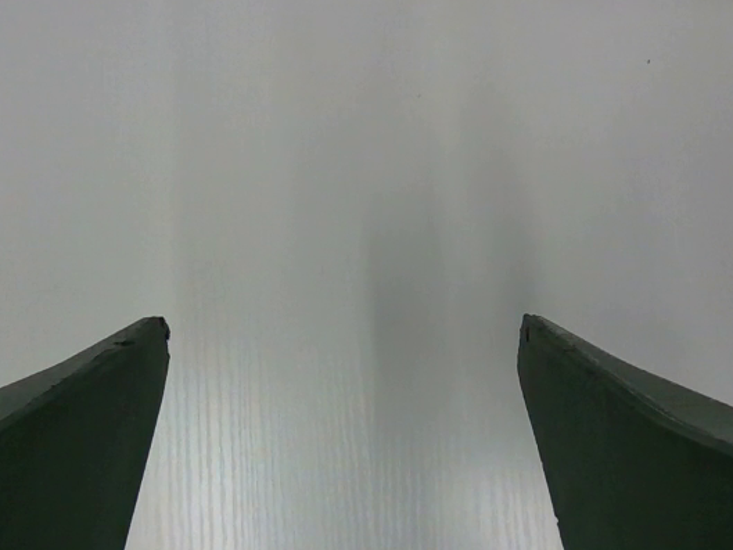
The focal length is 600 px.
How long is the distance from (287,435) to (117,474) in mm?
138

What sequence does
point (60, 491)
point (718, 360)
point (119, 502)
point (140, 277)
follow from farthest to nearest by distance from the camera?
point (140, 277), point (718, 360), point (119, 502), point (60, 491)

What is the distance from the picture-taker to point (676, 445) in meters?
0.08

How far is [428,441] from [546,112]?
5.83 inches

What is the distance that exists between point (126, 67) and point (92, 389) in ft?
0.76

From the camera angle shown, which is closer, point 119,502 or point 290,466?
point 119,502

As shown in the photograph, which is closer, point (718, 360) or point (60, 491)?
point (60, 491)

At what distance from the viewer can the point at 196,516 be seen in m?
0.25

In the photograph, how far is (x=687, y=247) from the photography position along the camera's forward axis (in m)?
0.24

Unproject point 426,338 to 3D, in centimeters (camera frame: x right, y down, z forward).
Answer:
(2.5, 2.6, 25.0)

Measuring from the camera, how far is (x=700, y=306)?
240 millimetres

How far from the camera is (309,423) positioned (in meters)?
0.25

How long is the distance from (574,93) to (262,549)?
233 millimetres

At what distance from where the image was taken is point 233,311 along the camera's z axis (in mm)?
262

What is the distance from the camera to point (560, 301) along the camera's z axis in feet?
0.81

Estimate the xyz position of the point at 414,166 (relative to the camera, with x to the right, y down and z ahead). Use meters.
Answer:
(0.021, -0.047, 0.263)

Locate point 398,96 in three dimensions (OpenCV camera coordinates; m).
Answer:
(0.014, -0.081, 0.269)

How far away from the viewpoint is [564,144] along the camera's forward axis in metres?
0.26

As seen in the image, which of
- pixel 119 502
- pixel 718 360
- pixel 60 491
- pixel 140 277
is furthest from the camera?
pixel 140 277

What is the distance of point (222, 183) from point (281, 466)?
0.418ft

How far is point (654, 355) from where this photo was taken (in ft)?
0.79

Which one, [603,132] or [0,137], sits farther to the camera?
[0,137]

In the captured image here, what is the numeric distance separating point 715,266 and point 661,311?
28mm
